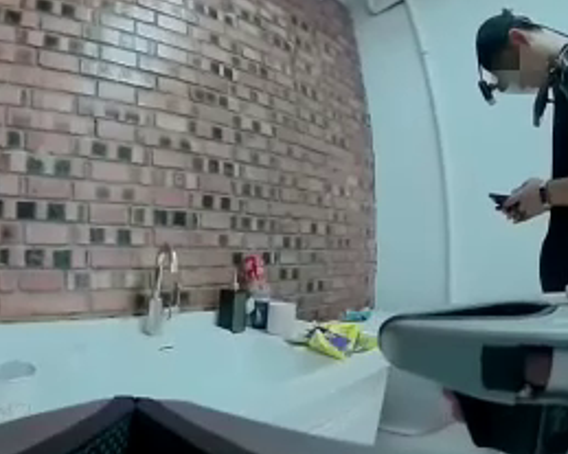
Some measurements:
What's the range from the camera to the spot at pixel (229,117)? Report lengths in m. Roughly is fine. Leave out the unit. 1.2
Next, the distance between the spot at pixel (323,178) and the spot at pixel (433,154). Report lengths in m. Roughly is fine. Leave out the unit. 0.7
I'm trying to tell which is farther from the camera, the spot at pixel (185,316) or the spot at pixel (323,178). spot at pixel (323,178)
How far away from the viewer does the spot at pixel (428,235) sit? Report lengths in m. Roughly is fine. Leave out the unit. 1.8
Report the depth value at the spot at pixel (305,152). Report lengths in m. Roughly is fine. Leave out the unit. 1.5
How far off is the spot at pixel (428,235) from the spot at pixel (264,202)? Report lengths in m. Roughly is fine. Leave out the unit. 1.0
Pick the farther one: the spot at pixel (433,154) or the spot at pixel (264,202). spot at pixel (433,154)
